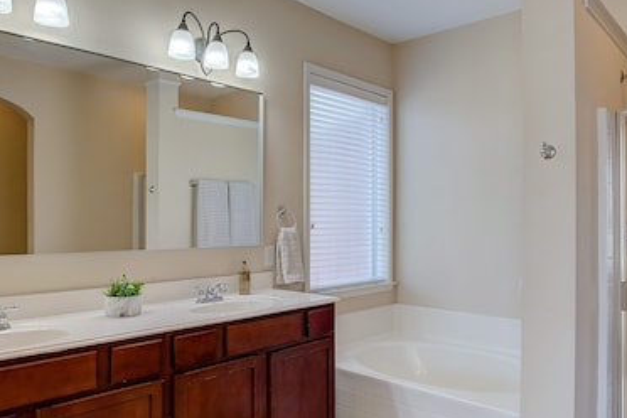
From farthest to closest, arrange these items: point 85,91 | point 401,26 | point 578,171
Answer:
point 401,26 → point 85,91 → point 578,171

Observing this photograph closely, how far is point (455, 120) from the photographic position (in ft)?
11.5

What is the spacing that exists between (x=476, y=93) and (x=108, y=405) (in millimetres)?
2894

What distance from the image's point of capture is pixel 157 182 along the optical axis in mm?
2484

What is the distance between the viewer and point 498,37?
3292mm

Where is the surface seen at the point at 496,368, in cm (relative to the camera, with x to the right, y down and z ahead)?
(118, 102, 310)

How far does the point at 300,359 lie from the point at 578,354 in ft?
4.08

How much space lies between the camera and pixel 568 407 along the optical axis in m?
1.87

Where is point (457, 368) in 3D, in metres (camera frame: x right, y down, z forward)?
(0.97, 1.07, 3.26)

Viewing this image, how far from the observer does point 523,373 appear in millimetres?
2022

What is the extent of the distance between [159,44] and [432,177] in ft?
6.83

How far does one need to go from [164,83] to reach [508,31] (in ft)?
7.29

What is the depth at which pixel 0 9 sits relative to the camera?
6.44 feet

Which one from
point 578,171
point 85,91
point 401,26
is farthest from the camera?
point 401,26

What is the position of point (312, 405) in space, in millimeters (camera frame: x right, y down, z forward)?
(1, 995, 2488)

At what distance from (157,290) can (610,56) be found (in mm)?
2469

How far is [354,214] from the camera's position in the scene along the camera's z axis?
362 cm

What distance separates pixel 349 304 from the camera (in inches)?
136

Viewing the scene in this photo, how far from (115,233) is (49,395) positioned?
846 millimetres

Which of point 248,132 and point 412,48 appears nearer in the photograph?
point 248,132

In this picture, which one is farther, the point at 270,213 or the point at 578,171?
the point at 270,213

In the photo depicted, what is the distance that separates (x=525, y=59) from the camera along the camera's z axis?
202 centimetres
